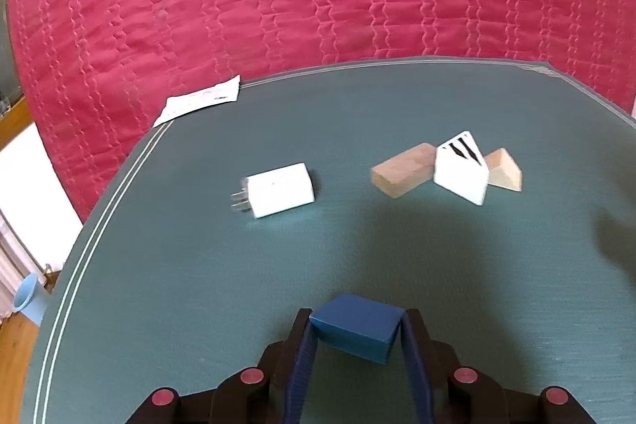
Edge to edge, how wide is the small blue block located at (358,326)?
3 centimetres
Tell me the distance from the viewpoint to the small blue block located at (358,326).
11 centimetres
